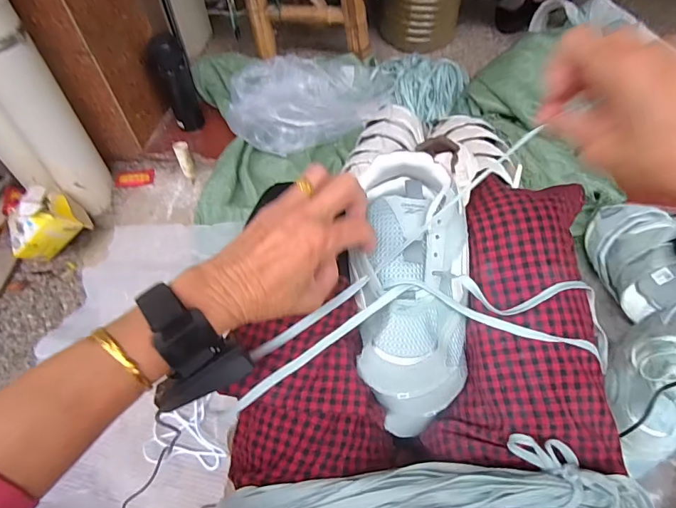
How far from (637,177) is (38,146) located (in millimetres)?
1007

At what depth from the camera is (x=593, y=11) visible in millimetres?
1161

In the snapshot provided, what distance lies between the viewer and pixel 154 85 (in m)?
0.991

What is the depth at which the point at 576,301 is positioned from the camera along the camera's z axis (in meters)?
0.372

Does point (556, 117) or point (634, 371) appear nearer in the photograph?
point (556, 117)

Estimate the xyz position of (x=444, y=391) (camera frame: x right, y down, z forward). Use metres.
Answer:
(0.096, 0.124, 0.376)

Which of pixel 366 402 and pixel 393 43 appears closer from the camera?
pixel 366 402

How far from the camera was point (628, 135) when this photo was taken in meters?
0.253

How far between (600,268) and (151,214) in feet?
3.068

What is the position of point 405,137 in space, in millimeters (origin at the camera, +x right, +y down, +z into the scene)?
(131, -225, 822)

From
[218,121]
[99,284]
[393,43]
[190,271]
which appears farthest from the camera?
[393,43]

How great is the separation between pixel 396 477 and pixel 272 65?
0.996 meters

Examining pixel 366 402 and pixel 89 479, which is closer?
pixel 366 402

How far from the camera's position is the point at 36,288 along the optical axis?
2.977 ft

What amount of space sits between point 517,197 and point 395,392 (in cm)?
21.6

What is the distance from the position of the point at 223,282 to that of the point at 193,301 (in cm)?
2.3

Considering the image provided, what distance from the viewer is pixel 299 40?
4.129ft

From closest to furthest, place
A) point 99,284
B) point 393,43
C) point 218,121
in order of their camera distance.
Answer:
point 99,284
point 218,121
point 393,43

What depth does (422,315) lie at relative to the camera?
0.368 m

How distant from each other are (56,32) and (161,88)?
0.230 metres

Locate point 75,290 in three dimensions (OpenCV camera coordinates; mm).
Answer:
(-582, 81, 914)

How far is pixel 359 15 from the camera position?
1.017 m

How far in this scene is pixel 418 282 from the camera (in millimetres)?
368
